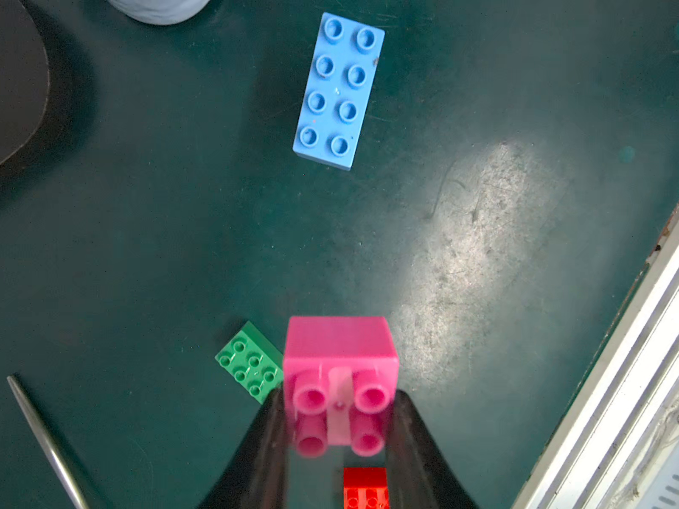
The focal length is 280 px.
Of the two, the spot at x=548, y=52 and the spot at x=136, y=469, the one nearest the camera is the spot at x=548, y=52.
Relative to the camera, the spot at x=569, y=373 sits at a depth of 24.6 cm.
The spot at x=360, y=73 and the spot at x=569, y=373 are 28.1 cm apart.
